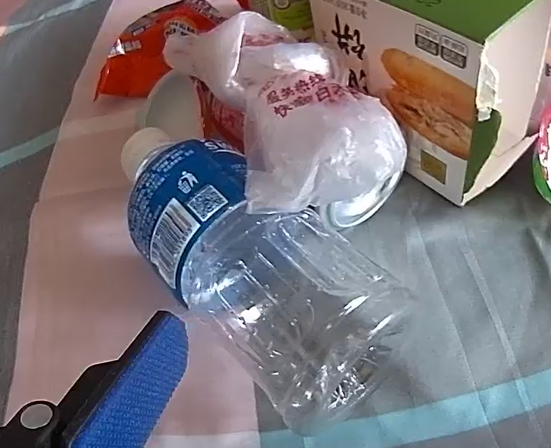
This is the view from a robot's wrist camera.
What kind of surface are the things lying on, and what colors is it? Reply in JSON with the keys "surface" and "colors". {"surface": "cloth", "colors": ["pink", "gray", "light blue"]}
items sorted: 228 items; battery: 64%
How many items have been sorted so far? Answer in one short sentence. So far, 228 items have been sorted.
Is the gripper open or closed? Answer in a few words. Can't tell, only one finger shows
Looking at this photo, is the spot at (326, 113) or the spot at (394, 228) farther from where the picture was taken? The spot at (394, 228)
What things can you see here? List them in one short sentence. I can see a clear plastic bottle with a blue label, a white plastic bag with red writing, a red-orange packet, a white and green box with a food picture, and parts of a few other items.
